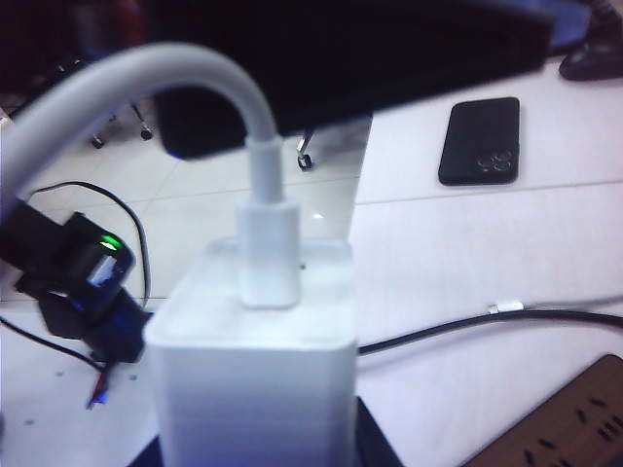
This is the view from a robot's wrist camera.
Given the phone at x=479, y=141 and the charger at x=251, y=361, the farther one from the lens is the phone.
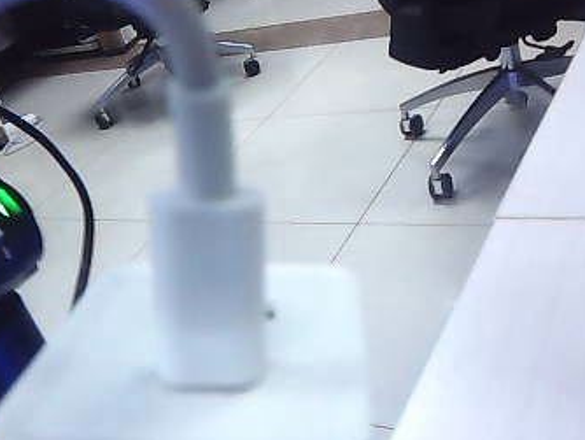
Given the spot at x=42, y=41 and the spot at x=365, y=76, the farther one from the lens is the spot at x=42, y=41.
